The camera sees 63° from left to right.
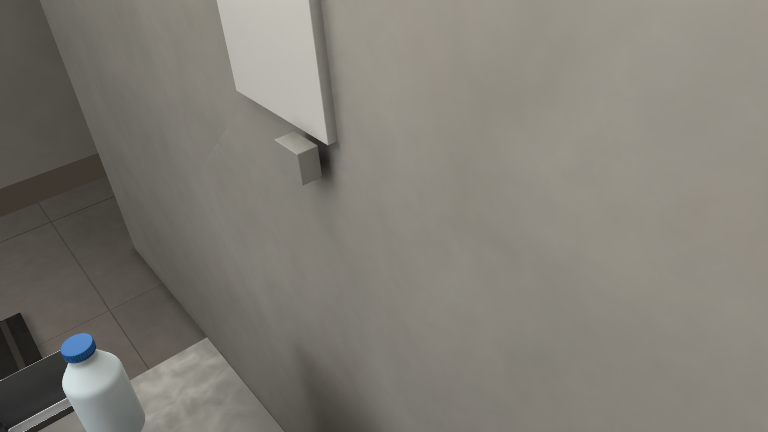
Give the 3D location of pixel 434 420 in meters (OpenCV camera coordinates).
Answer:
(0.092, 0.374, 1.139)

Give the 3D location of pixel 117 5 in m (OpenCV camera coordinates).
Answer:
(-0.683, -0.540, 1.598)

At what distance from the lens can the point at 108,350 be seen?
98.50 inches

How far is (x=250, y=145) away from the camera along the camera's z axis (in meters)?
1.282

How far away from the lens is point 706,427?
63.0cm

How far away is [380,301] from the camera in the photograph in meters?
1.107

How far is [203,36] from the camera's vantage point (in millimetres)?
1235

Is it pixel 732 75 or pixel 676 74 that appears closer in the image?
pixel 732 75

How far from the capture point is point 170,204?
81.20 inches

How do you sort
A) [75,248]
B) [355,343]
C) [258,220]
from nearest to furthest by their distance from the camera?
[355,343]
[258,220]
[75,248]

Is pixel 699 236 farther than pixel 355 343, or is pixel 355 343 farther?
pixel 355 343

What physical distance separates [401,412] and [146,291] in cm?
188.3

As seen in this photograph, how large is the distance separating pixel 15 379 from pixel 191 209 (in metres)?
0.949

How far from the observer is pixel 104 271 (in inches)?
114.71

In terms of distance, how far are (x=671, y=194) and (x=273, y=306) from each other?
123.7cm

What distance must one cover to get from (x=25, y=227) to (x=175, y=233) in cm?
156.1

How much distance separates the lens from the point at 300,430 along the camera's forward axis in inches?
77.28

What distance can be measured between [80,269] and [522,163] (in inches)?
109.25

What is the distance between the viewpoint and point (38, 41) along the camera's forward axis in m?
3.399

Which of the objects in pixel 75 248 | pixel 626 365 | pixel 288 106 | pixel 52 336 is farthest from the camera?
pixel 75 248

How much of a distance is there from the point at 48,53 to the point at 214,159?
8.360 feet

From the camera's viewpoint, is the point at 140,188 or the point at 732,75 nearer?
the point at 732,75

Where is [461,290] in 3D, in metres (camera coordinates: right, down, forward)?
(0.110, 0.106, 0.883)
